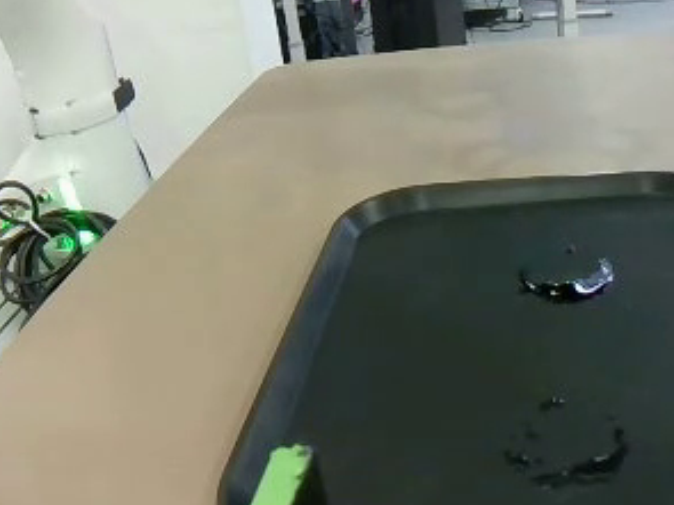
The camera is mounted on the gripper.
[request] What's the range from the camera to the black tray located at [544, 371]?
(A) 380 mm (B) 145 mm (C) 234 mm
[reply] (A)
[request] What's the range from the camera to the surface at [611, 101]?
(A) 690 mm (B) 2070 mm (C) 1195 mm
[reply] (A)
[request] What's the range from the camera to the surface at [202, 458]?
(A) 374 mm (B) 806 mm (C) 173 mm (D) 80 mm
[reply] (A)
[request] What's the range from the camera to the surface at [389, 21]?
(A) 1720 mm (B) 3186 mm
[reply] (B)
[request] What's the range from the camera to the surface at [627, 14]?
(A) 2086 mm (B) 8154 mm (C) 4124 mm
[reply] (C)
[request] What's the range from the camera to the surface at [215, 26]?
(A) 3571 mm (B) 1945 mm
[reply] (B)
